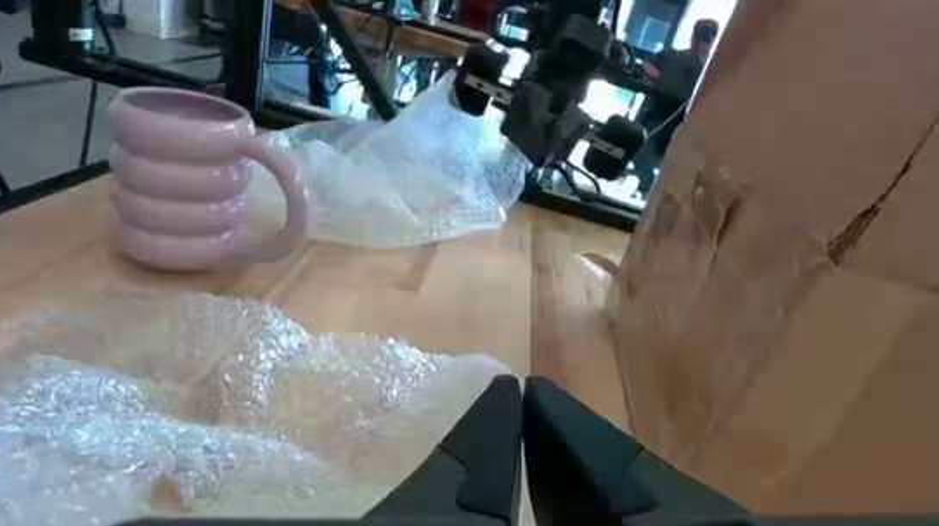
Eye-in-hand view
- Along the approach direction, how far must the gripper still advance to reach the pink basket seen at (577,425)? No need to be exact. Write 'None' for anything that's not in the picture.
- None
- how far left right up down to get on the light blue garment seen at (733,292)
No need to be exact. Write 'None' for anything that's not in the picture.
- None
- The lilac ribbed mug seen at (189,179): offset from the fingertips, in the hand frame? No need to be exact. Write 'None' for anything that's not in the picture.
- Left by 19cm, then up by 1cm, then forward by 26cm.
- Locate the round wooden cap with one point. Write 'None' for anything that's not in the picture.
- None
